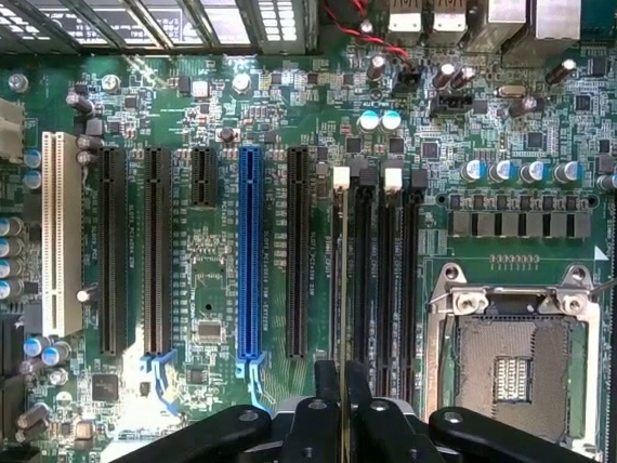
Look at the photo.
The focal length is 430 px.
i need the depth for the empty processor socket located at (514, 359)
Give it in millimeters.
around 186 mm
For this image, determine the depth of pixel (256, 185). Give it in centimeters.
around 18.0 cm
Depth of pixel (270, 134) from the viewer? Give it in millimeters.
around 189 mm
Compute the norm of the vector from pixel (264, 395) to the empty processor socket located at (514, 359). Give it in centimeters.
around 11.2 cm
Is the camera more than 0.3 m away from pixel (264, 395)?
no
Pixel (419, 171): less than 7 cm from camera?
no
